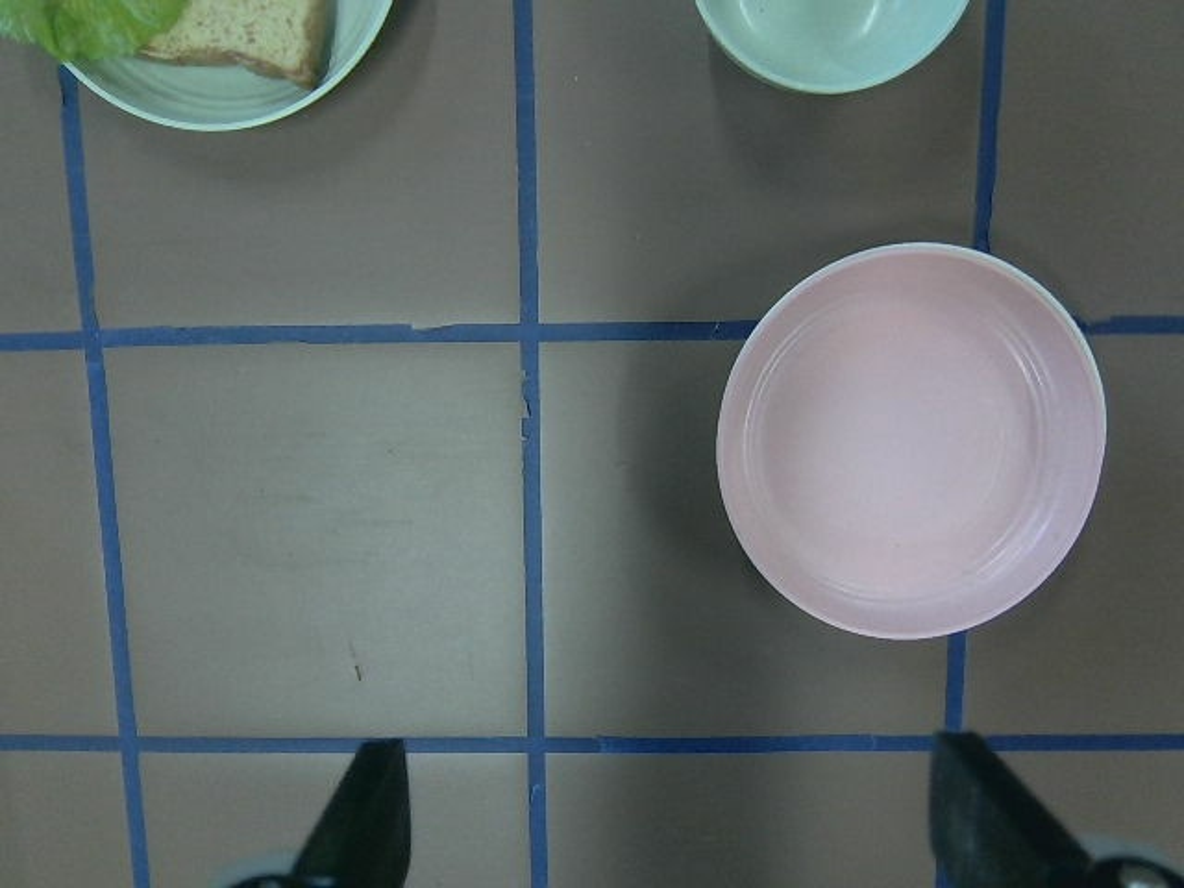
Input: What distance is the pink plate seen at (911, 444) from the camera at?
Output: Maybe 47.0 cm.
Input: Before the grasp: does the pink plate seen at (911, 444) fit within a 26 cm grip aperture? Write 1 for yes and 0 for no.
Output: 1
